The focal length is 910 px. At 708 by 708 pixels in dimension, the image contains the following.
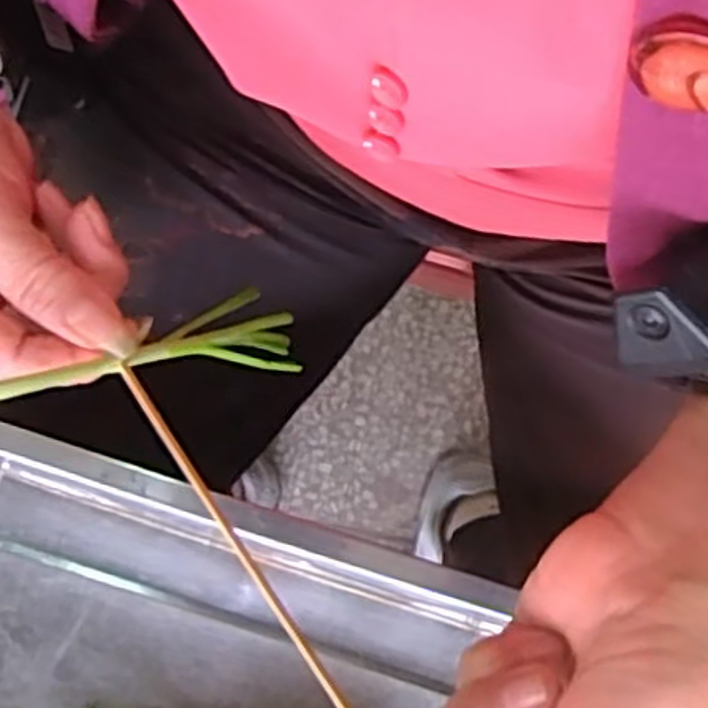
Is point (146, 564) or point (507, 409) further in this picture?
point (507, 409)

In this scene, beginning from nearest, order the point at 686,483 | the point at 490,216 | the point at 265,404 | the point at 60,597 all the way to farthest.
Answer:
the point at 686,483
the point at 490,216
the point at 60,597
the point at 265,404

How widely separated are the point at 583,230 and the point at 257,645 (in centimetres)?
22.4

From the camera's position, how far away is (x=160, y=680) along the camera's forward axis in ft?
1.305

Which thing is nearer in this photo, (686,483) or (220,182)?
(686,483)

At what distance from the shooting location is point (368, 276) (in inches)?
16.89

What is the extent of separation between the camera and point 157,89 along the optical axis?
371 mm

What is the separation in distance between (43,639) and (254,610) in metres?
0.092

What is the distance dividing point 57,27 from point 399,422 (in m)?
0.625

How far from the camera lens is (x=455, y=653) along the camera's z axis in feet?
1.305

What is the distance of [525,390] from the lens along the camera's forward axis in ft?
1.446

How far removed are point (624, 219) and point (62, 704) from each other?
0.309 metres

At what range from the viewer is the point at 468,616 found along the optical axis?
1.304ft

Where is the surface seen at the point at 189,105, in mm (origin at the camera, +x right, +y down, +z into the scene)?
(-66, -100, 371)

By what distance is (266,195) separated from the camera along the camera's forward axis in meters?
0.383

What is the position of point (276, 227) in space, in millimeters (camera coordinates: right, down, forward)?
(-33, -54, 391)

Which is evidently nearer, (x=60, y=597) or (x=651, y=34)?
(x=651, y=34)

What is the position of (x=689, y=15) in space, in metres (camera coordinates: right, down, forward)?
(0.074, -0.074, 0.200)

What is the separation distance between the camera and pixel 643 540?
0.235 meters

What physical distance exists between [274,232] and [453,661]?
0.665ft

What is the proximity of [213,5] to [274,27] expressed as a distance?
1.05 inches

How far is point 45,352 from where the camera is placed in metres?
0.290

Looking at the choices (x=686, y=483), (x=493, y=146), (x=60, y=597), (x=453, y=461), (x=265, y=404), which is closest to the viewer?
(x=686, y=483)
